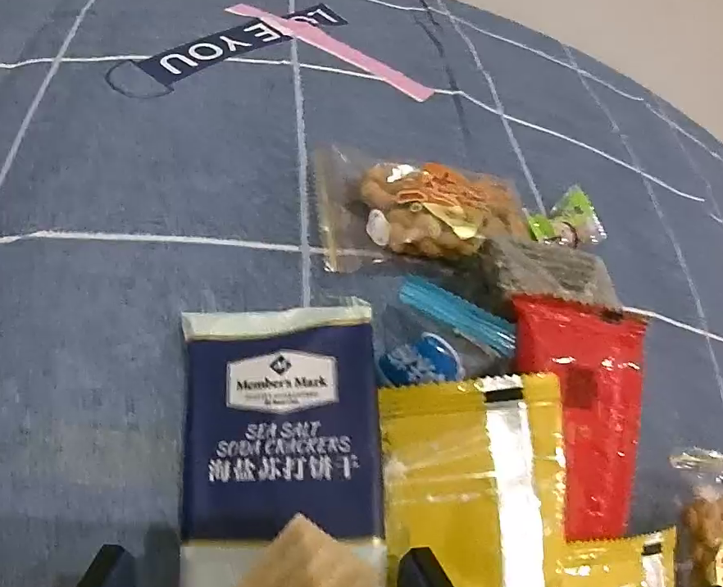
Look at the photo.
Prompt: Could you tell me how far apart pixel (611, 474) and pixel (531, 152) really are?
(A) 536 millimeters
(B) 902 millimeters
(C) 318 millimeters
(D) 189 millimeters
Response: D

Prompt: If I'm looking through this camera, how far away is pixel (531, 152)?
(A) 277 millimeters
(B) 441 millimeters
Response: A

Prompt: Determine the distance from pixel (275, 406) to pixel (425, 15).
(A) 224 millimeters
(B) 331 millimeters
Response: B

Prompt: camera to pixel (519, 499) distance pls
(A) 273 millimeters
(B) 188 millimeters
(C) 397 millimeters
(D) 129 millimeters
Response: D

Prompt: the depth at pixel (425, 15)?
(A) 668 millimeters
(B) 88 millimeters
(C) 340 millimeters
(D) 173 millimeters
Response: C

Prompt: Pixel (287, 510) — depth?
(A) 259 millimeters
(B) 115 millimeters
(C) 388 millimeters
(D) 172 millimeters
Response: B

